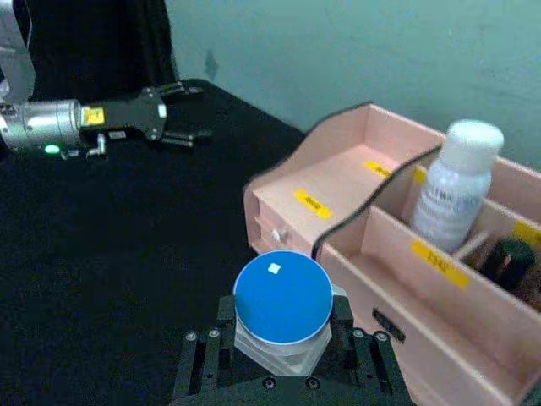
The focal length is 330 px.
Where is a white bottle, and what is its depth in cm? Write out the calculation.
Location: (459, 178)
Edges: (430, 241), (484, 123)
Span in the image = √((484 - 430)² + (241 - 123)²) = 130 px
Actual span ≈ 9.9 cm
Depth = focal length · actual span / span in the image = 330 · 9.9 / 130 = 25.1 cm
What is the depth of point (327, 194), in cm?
35.4
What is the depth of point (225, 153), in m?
0.587
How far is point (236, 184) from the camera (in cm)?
51.3
